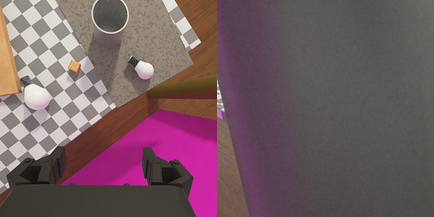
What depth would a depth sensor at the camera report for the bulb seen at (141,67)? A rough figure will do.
41 centimeters
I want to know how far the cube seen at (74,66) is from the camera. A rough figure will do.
42 centimeters
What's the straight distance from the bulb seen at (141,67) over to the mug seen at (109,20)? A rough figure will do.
15 centimeters
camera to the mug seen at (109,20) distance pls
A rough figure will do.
43 centimeters
